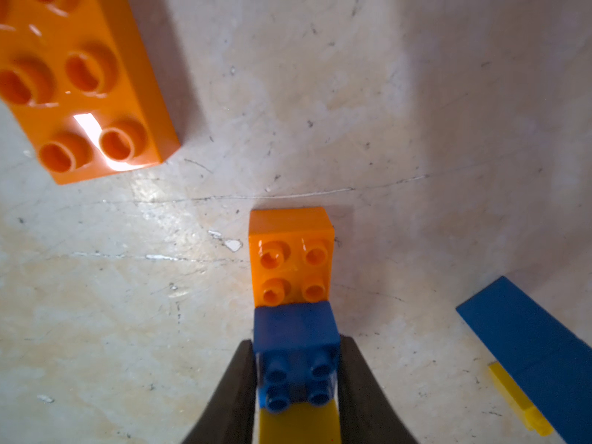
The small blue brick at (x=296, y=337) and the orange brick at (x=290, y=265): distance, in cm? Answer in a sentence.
The orange brick at (x=290, y=265) lies at a distance from the small blue brick at (x=296, y=337) of about 2.3cm.
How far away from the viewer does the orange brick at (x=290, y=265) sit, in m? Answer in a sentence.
From the lens, the orange brick at (x=290, y=265) is about 0.093m away.
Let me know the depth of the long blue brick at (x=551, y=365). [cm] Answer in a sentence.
From the lens, the long blue brick at (x=551, y=365) is about 10.8cm away.
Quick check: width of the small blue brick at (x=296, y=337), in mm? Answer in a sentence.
To grasp the small blue brick at (x=296, y=337), the gripper must open about 28mm.
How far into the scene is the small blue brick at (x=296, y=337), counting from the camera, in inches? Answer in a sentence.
The small blue brick at (x=296, y=337) lies at roughly 3.3in from the camera.
